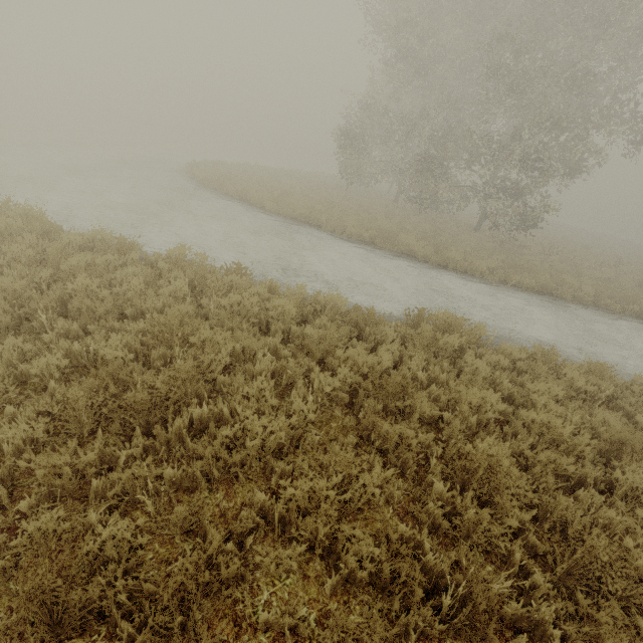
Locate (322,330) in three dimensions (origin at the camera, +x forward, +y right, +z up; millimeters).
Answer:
(5793, 9, -154)

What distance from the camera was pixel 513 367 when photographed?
6941 millimetres

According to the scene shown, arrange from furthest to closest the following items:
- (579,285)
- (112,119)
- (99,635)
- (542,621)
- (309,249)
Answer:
(112,119)
(579,285)
(309,249)
(542,621)
(99,635)

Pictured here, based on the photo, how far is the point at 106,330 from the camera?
5016 millimetres

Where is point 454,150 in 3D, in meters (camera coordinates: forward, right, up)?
(18.20, 7.54, 9.70)

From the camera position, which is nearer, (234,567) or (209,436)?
(234,567)

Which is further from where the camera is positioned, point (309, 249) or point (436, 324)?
point (309, 249)

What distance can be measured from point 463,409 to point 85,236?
28.0ft

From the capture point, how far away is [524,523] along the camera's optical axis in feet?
11.5

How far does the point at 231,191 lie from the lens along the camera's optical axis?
17.7 metres

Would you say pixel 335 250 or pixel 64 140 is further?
pixel 64 140

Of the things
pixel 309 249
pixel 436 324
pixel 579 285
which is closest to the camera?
pixel 436 324

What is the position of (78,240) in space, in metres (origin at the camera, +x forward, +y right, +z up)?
(6.93, -5.23, 1.74)

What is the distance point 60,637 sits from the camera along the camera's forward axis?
223 centimetres

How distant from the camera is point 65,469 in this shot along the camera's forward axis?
9.05ft

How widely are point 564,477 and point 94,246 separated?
10.0 metres

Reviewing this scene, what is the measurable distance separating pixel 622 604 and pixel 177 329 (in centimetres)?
599

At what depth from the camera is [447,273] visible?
12.7m

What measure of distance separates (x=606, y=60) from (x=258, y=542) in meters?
21.4

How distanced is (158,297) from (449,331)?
5.87 metres

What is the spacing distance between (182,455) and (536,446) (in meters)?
4.73

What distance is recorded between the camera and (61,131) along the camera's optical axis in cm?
2966

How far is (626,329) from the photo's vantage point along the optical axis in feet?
37.0
